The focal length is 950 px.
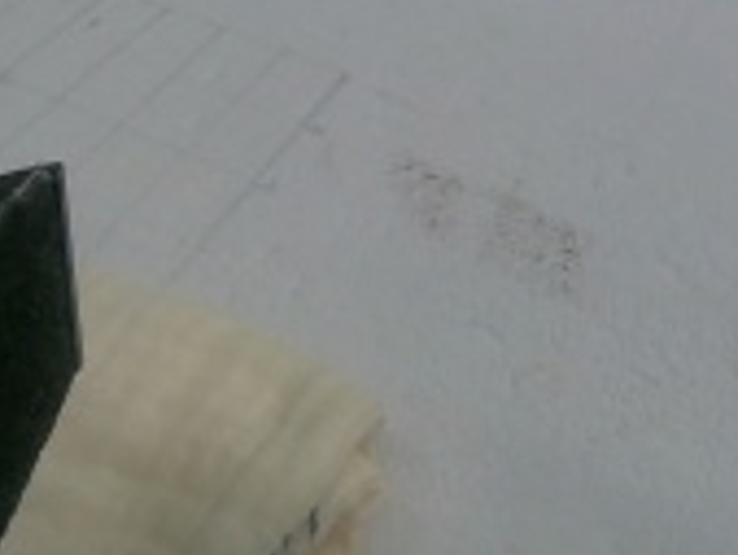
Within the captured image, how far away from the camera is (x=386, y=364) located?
7.58 inches

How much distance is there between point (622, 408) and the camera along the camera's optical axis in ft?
0.623

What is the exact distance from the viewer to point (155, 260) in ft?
0.672

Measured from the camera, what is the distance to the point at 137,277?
0.201 m

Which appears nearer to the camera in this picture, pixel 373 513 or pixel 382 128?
pixel 373 513

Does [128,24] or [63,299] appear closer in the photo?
[63,299]

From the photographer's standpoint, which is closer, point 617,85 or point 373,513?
point 373,513

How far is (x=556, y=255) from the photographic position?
0.214m

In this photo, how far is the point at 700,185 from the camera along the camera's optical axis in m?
0.232

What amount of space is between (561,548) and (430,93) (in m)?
0.123

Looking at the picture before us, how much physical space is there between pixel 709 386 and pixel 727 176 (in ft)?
0.211

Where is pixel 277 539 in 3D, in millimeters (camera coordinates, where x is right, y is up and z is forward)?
(-14, -39, 145)

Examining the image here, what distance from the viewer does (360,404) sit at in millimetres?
162

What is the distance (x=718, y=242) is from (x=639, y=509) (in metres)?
0.073

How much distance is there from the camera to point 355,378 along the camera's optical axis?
0.623ft

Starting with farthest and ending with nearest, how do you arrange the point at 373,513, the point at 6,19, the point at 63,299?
the point at 6,19 → the point at 373,513 → the point at 63,299

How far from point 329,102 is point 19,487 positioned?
0.550 ft

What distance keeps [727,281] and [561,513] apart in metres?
0.071

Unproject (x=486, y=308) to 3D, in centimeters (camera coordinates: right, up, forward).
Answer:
(2.5, -0.6, 20.4)

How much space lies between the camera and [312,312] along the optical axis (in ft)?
0.653

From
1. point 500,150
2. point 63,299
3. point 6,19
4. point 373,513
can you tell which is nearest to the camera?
point 63,299

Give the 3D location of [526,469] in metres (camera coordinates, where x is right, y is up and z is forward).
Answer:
(0.029, -0.035, 0.180)

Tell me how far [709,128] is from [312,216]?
0.108 meters
